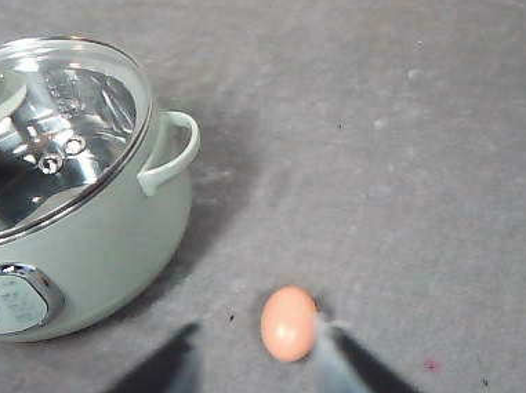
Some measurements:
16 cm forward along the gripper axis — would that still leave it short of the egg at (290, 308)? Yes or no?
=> Yes
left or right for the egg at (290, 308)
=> For the egg at (290, 308), it's right.
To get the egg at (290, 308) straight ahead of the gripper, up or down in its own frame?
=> You'd move down.
